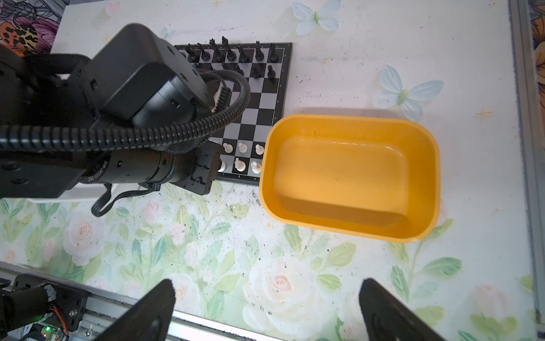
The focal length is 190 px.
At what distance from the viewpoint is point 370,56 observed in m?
0.37

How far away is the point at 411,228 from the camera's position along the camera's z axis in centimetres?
27.8

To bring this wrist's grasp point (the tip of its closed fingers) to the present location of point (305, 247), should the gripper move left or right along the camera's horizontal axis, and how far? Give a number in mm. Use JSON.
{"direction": "right", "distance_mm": 68}

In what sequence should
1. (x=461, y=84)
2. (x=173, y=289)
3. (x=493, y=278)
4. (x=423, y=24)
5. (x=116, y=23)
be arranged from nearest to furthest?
(x=173, y=289) → (x=493, y=278) → (x=461, y=84) → (x=423, y=24) → (x=116, y=23)

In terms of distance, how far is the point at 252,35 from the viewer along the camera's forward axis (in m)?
0.44

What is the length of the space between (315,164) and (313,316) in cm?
24.0

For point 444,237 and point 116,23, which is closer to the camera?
point 444,237

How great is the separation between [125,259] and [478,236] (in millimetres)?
630

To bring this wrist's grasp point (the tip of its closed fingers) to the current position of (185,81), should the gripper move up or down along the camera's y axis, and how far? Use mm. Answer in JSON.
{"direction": "up", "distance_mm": 115}

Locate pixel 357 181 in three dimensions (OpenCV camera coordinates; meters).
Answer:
(0.157, 0.003, 0.334)

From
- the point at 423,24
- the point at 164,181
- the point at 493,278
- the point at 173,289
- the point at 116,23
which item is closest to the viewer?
the point at 173,289

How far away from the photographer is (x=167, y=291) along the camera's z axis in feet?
0.28

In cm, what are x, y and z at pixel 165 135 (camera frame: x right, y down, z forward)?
(-6.5, -2.7, 12.2)

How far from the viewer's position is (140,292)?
0.38 m

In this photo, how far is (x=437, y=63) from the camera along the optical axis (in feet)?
1.14

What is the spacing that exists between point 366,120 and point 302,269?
0.813 feet

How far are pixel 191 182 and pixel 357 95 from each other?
33.3cm

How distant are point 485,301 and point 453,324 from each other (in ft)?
0.18

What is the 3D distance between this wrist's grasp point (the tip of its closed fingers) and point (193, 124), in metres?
0.11

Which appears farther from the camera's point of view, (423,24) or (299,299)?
(423,24)

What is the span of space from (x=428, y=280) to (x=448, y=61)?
357 mm

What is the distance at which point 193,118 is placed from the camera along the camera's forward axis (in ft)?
0.49

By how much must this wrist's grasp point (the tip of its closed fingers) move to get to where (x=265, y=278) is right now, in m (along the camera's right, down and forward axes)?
(-0.002, 0.113, 0.244)

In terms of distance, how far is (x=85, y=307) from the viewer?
0.40 meters

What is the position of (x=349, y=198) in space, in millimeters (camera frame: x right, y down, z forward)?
(142, 30, 332)

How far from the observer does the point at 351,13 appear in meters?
0.40

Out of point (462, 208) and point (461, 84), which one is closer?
point (462, 208)
